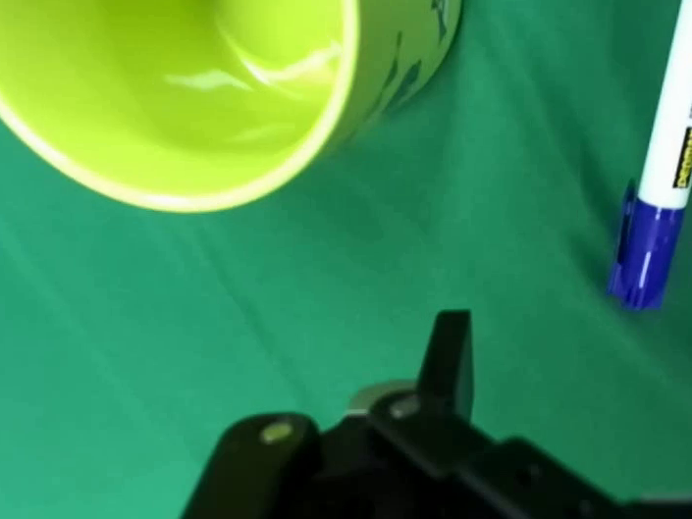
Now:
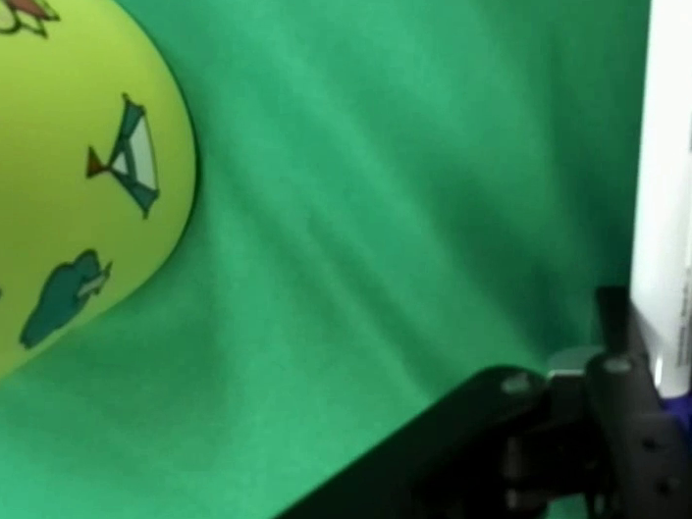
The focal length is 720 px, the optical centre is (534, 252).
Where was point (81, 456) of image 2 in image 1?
[332, 222]
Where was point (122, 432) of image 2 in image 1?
[365, 208]
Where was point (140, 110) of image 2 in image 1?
out of view
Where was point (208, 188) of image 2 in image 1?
[465, 34]
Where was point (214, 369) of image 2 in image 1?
[441, 170]
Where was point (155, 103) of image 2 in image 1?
out of view
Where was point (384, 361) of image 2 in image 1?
[566, 181]
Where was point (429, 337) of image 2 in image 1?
[602, 167]
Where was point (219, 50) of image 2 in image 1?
out of view
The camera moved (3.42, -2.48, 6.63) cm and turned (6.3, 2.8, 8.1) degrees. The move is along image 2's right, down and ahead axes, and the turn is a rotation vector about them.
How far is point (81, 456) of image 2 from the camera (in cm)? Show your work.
Match in image 1: (332, 222)
Lens distortion: small
With the camera's turn undone = (332, 222) rotated by (-6.3, -2.8, -8.1) degrees = (296, 333)
Parallax in x = 296 - 81 = 215 px
Pixels from centre = 296 - 534 = -238 px
Depth = (focal length * move right - pixels from centre * move ahead) / parallax = (720 * 3.42 - (-238) * 6.63) / 215 = (2462.4 - (-1577.94)) / 215 = 4040.34 / 215 = 18.8 cm
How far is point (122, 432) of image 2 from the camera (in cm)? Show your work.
Match in image 1: (365, 208)
Lens distortion: small
With the camera's turn undone = (365, 208) rotated by (-6.3, -2.8, -8.1) degrees = (328, 314)
Parallax in x = 328 - 122 = 206 px
Pixels from centre = 328 - 534 = -206 px
Depth = (focal length * move right - pixels from centre * move ahead) / parallax = (720 * 3.42 - (-206) * 6.63) / 206 = (2462.4 - (-1365.78)) / 206 = 3828.18 / 206 = 18.6 cm
